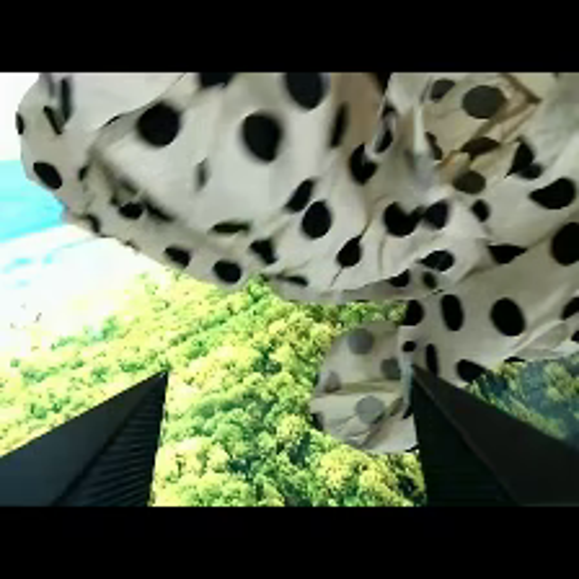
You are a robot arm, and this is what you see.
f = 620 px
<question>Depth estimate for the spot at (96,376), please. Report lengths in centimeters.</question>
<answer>Roughly 45.1 centimeters</answer>
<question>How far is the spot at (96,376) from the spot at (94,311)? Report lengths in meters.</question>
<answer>Roughly 0.051 meters</answer>
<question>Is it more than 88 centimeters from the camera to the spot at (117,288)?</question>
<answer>No</answer>
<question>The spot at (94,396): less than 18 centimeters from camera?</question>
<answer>No</answer>
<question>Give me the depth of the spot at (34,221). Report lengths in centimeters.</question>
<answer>Roughly 48.8 centimeters</answer>
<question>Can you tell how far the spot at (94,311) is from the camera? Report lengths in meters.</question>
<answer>Roughly 0.471 meters</answer>
